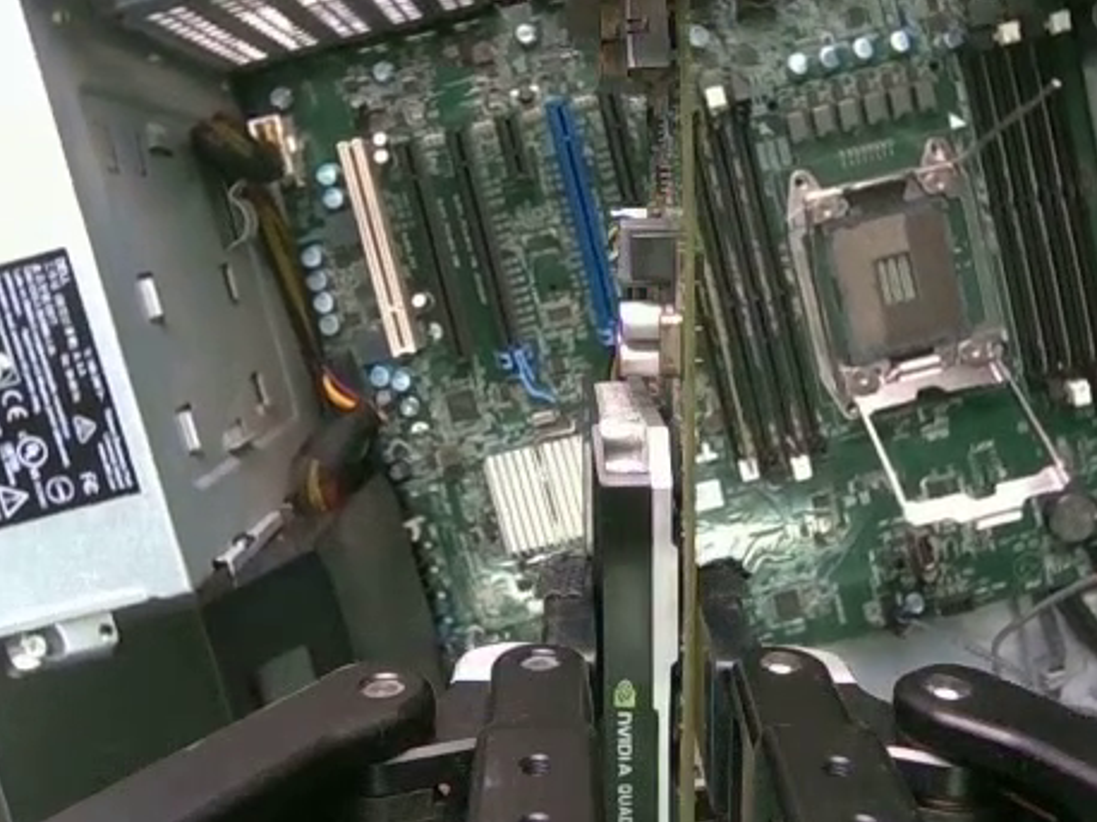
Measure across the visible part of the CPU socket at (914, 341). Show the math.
True size ~ 13.7 cm
Endpoints: (861, 180), (976, 523)
Size in pixels = sqrt((976 - 861)**2 + (523 - 180)**2) = 362 px
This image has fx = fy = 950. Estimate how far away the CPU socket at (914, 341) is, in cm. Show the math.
Depth = focal length * true size / size in pixels = 950 * 13.7 / 362 = 36.0 cm
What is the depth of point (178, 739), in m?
0.242
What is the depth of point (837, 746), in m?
0.087
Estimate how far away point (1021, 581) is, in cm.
39.3
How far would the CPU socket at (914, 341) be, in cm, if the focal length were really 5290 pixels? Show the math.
Depth = focal length * true size / size in pixels = 5290 * 13.7 / 362 = 200.2 cm
